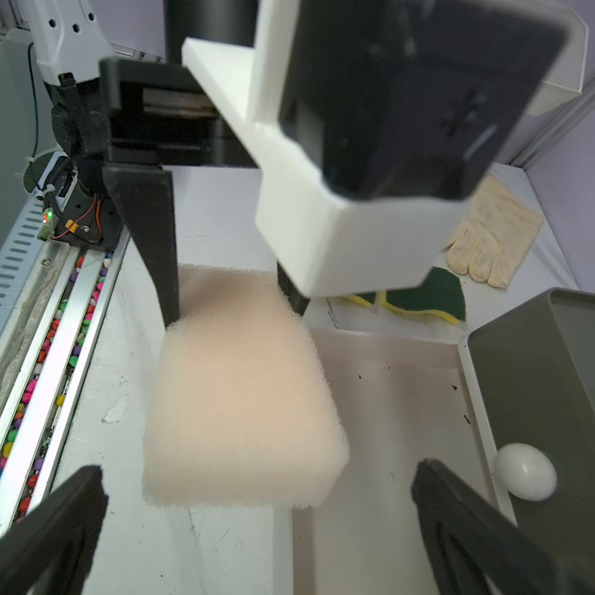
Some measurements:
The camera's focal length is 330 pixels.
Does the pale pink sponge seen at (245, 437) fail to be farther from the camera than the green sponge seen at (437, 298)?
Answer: yes
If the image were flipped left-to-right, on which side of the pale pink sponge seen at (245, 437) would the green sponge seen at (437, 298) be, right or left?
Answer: left
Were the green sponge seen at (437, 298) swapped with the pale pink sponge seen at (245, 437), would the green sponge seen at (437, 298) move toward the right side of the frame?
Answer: no
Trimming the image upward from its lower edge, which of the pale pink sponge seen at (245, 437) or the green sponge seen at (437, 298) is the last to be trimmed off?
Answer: the green sponge
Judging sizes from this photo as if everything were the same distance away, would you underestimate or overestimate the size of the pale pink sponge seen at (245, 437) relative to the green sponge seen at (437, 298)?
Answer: overestimate
